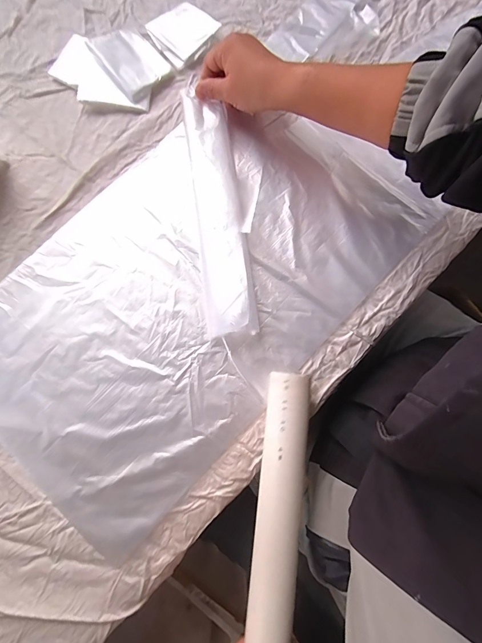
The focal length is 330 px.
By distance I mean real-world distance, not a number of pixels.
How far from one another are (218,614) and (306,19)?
98.2 cm

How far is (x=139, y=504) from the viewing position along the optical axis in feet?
1.05

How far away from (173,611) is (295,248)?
2.412ft

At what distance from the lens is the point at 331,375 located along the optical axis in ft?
1.14

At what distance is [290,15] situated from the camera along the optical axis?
1.392ft

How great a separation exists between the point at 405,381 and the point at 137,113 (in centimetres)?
43.4

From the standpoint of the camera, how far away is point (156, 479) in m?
0.32

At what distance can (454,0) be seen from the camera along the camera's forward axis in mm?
421

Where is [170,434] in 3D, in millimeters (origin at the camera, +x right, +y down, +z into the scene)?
(-71, 114, 332)

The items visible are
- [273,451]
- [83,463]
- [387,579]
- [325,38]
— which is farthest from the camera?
[325,38]

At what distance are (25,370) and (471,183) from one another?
0.45m

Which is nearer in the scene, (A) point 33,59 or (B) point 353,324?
(B) point 353,324

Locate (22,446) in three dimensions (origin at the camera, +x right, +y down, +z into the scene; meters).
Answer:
(-0.217, 0.124, 0.325)

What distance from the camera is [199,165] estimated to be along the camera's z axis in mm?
374

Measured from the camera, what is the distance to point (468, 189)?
10.52 inches

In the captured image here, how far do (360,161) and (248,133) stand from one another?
0.14 metres

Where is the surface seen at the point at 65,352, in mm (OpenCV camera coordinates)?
(-186, 33, 347)

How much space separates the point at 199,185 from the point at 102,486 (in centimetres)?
33.3

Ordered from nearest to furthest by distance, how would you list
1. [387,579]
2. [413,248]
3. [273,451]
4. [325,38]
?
[387,579] → [273,451] → [413,248] → [325,38]

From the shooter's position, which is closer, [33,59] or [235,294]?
[235,294]

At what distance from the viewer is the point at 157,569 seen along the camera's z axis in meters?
0.32

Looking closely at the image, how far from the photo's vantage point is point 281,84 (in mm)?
315

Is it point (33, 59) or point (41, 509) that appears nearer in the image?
point (41, 509)
